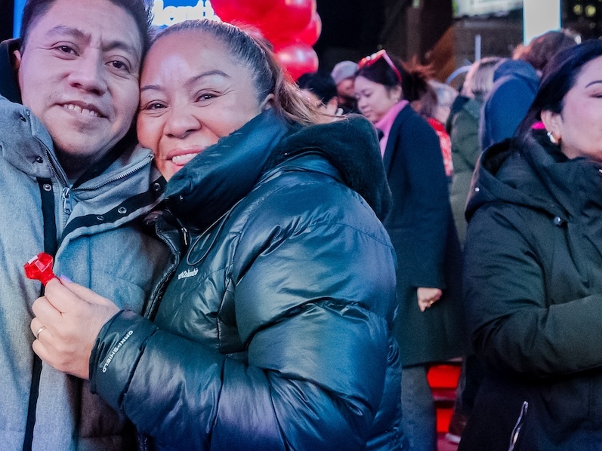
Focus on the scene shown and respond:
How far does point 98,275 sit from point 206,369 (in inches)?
12.8

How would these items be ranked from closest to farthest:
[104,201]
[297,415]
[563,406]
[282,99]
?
1. [297,415]
2. [104,201]
3. [282,99]
4. [563,406]

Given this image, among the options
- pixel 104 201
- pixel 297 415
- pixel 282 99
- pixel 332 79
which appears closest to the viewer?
pixel 297 415

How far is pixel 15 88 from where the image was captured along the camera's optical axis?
1.45m

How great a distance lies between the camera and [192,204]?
1227 mm

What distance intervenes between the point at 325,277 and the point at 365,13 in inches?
2318

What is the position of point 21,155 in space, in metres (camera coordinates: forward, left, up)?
(1.22, 0.46, 0.12)

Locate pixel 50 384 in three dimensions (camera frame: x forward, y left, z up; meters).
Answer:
(1.13, 0.39, -0.25)

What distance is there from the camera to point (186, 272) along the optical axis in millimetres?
1225

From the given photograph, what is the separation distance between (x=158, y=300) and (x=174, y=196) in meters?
0.19

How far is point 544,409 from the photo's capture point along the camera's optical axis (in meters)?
1.98

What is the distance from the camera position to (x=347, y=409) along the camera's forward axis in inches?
40.5

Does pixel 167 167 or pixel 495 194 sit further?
pixel 495 194

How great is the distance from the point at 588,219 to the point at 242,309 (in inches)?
50.2

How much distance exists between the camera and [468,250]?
218 centimetres

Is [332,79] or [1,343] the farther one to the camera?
[332,79]

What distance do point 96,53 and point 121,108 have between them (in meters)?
0.10

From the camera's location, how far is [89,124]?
1.33 m

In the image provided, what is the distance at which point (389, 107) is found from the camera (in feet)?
14.5

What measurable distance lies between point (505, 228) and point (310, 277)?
1149mm

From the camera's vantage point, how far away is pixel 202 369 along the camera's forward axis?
1021 mm

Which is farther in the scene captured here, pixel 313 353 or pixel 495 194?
pixel 495 194

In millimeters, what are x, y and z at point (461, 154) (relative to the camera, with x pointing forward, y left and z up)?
(5167, -956, 416)
